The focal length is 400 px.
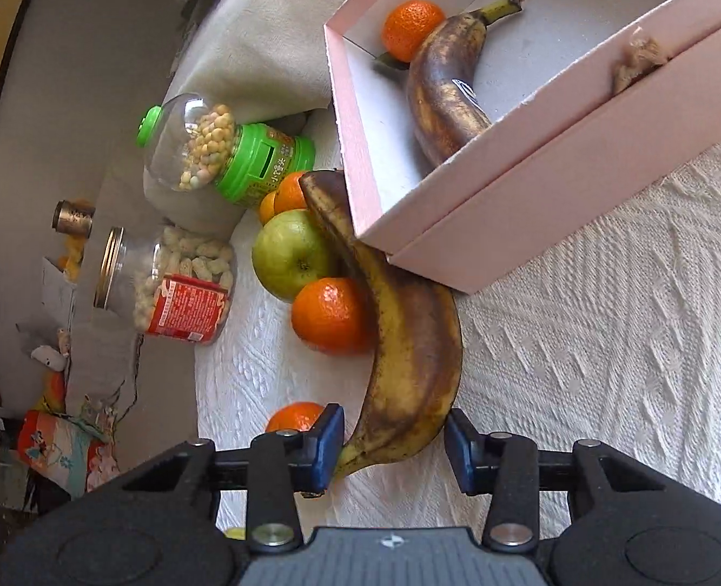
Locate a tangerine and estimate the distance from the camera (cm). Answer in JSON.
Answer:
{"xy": [412, 28], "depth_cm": 20.6}

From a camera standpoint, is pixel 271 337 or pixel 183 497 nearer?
pixel 183 497

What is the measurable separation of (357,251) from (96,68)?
1.226 metres

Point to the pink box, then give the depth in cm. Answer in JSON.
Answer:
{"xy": [496, 237], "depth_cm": 13.7}

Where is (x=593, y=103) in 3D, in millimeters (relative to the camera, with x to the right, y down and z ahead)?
(63, -55, 91)

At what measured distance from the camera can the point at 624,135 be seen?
9.8 cm

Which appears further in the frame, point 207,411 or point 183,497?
point 207,411

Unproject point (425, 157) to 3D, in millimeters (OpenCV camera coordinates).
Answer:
(32, -69, 195)

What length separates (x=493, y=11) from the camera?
0.604 feet

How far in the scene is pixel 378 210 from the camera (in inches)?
5.65

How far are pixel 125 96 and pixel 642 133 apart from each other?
1.274 m

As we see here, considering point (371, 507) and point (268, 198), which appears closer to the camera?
point (371, 507)

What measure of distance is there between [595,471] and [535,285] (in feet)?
0.317

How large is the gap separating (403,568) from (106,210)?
48.72 inches

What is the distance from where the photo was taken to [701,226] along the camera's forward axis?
0.101m

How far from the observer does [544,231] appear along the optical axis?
0.452ft

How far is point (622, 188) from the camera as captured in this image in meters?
0.120

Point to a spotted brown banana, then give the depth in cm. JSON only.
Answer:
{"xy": [409, 334], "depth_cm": 13.5}

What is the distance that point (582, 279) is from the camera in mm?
135

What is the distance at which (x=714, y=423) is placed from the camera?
84 mm
